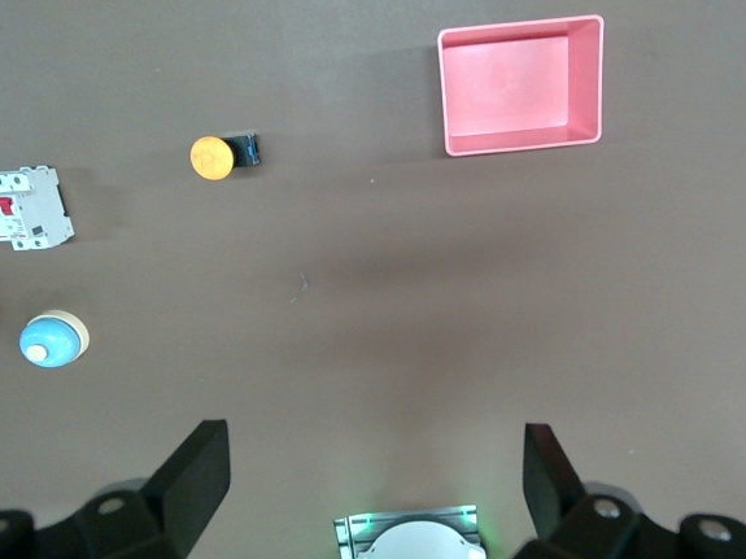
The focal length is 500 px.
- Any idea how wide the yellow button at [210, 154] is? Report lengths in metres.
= 0.04
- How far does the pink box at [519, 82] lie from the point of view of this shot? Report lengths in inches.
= 20
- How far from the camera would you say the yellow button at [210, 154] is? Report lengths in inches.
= 18
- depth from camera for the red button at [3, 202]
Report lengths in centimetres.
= 47
